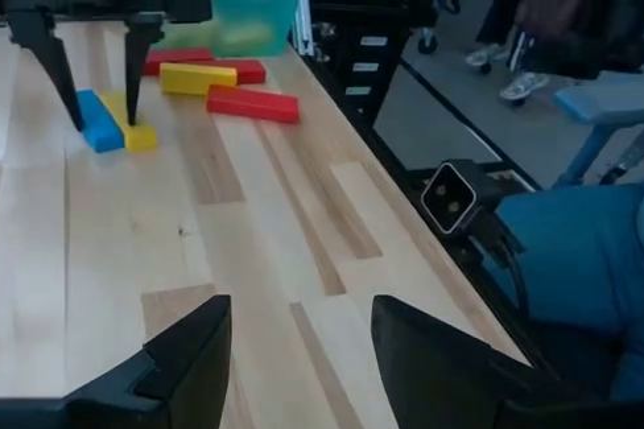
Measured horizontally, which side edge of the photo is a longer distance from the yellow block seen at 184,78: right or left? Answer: right
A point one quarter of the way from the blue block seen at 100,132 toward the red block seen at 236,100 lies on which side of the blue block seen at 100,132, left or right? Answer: right
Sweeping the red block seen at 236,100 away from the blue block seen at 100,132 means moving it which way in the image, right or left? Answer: right
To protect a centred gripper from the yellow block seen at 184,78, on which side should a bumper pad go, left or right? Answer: left
